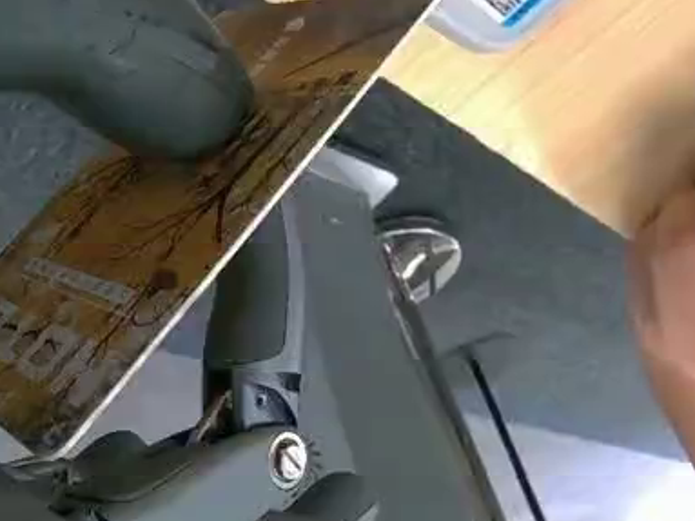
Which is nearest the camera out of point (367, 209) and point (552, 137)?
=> point (552, 137)
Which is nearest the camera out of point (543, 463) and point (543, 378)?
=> point (543, 378)
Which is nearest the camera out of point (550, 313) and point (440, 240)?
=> point (440, 240)
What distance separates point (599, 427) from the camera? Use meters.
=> 3.0
